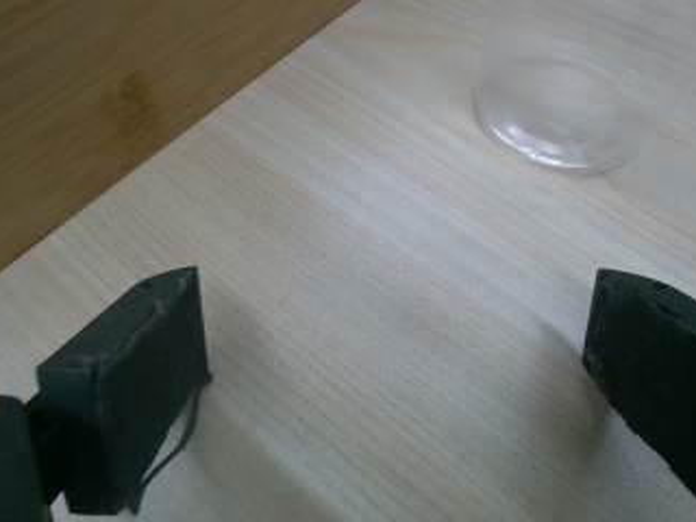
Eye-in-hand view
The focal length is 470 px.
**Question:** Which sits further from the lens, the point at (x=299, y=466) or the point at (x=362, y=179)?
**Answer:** point at (x=362, y=179)

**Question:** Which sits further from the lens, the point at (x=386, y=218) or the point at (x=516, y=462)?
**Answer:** point at (x=386, y=218)

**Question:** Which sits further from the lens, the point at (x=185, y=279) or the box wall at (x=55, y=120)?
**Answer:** box wall at (x=55, y=120)

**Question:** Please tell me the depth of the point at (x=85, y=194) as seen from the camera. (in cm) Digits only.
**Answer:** 11.9

